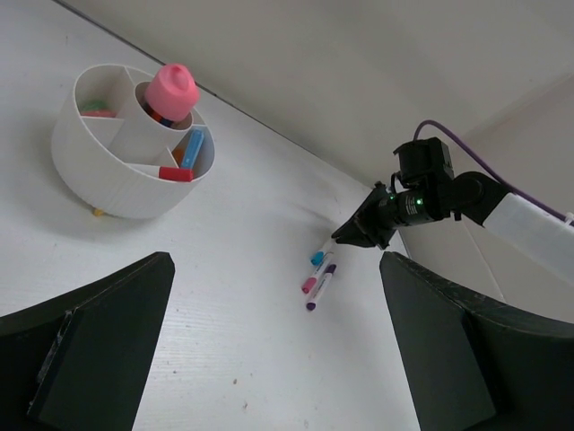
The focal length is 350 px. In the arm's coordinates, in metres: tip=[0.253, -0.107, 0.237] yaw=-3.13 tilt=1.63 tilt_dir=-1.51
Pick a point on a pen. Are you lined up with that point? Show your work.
Pen: pixel (311, 304)
Where the gripper would land, going straight down: (86, 393)
Offset right in the picture ≈ 0.254 m
Offset up in the picture ≈ 0.175 m
Picture right, in the arm's axes = (cos(yaw), sin(yaw)) = (cos(-3.13), sin(-3.13)) = (-1.000, -0.012)
Picture up, in the arm's axes = (-sin(yaw), cos(yaw)) = (0.012, -1.000)
Move = offset right × picture right + offset up × picture up = 0.254 × (-1.000, -0.012) + 0.175 × (0.012, -1.000) = (-0.252, -0.178) m
Target = tip + move = (0.253, -0.107) + (-0.252, -0.178) = (0.001, -0.285) m
Distance to move = √((-0.252)² + (-0.178)²) = 0.309 m
Lined up (within 0.02 m)? 0.309 ≥ 0.02, so no
